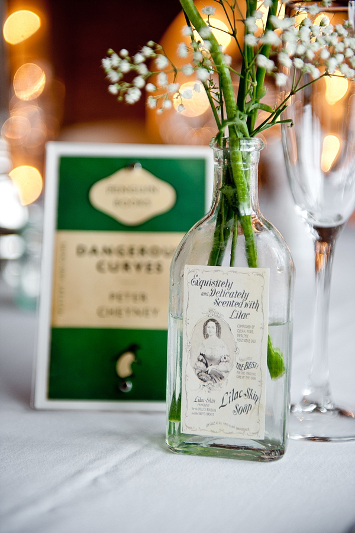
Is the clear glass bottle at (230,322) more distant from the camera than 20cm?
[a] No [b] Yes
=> b
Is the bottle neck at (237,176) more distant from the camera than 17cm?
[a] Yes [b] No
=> a
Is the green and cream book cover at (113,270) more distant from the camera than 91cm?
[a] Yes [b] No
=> b
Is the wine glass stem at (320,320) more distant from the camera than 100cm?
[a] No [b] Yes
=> a
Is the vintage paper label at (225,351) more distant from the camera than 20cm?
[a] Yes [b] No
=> a
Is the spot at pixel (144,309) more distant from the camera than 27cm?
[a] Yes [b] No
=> a
